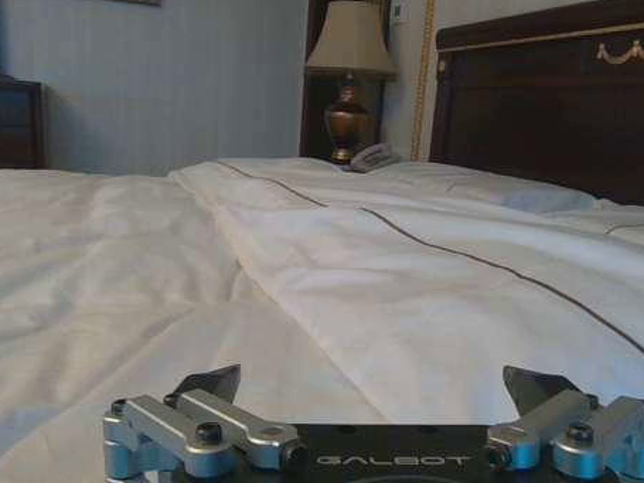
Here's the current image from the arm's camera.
[request] Give me the range from the camera to pixel (535,77). In m, please.
[reply] Approximately 1.694 metres.
[request] Report the depth value at pixel (593,38). In m, please.
[reply] Approximately 1.478 metres.
[request] How big is the depth gap between pixel (616,121) and pixel (245,340), in m?
[reply] Approximately 0.906 metres.
[request] Tell me how far it is between pixel (344,334) and pixel (616,121). In m, please.
[reply] Approximately 1.274 metres.
[request] Of pixel (232,199) and pixel (116,309), which one is farther from the camera?
[reply] Pixel (232,199).
